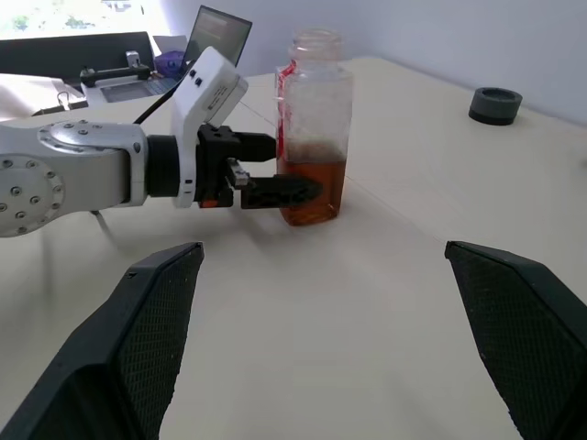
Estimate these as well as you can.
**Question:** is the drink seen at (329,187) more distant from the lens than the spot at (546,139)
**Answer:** Nope.

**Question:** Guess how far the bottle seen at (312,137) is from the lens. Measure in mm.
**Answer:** ~279 mm.

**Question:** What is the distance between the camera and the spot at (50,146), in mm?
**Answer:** ~224 mm.

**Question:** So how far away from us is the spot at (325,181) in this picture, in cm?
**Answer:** ~30.6 cm.

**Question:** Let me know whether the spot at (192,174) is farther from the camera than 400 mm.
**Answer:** Nope.

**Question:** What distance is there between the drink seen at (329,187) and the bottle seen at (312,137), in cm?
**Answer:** ~5.1 cm.

